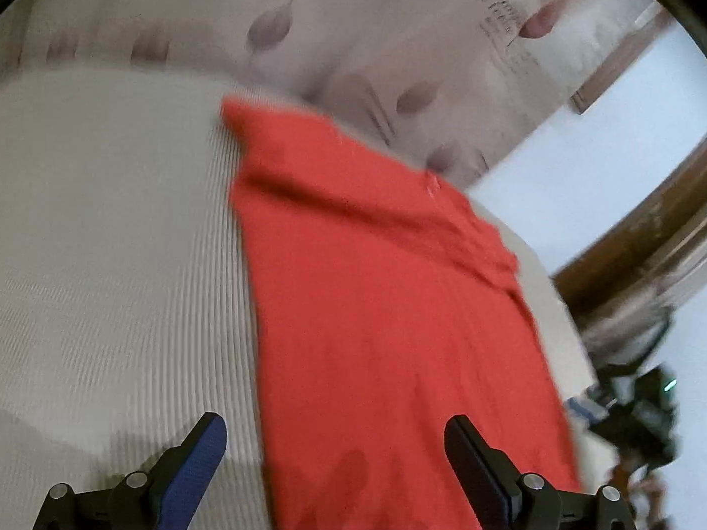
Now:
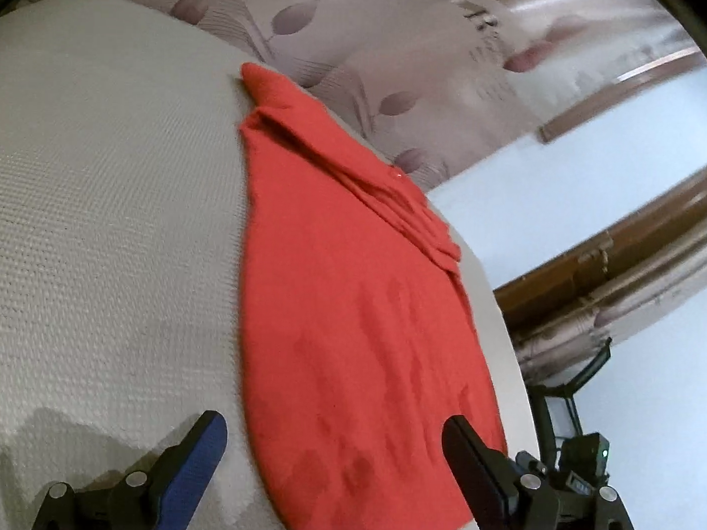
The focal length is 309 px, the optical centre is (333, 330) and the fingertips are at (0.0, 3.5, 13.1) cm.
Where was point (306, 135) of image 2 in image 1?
[314, 178]
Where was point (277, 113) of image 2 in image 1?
[272, 160]
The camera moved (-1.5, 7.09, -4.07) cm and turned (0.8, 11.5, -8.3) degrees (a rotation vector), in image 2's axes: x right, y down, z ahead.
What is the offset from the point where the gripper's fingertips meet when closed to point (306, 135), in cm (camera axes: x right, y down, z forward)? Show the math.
Same point in image 1: (314, 178)
Lens distortion: too large to triangulate
Estimated depth ≈ 25.6 cm
Right of the camera ≈ -2.7 cm
Down from the camera ≈ -19.0 cm
From the fingertips = (right, down, depth) - fingertips = (-2.7, -19.0, 25.6) - (0.0, 3.5, 13.1) = (-2.7, -22.5, 12.5) cm
Is that point where the fingertips would close? no
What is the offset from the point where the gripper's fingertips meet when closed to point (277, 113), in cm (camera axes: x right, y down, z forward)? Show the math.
Same point in image 1: (272, 160)
Lens distortion: too large to triangulate
Estimated depth ≈ 23.0 cm
Right of the camera ≈ -5.2 cm
Down from the camera ≈ -20.1 cm
From the fingertips = (right, down, depth) - fingertips = (-5.2, -20.1, 23.0) - (0.0, 3.5, 13.1) = (-5.2, -23.6, 9.9) cm
Is that point where the fingertips would close? no
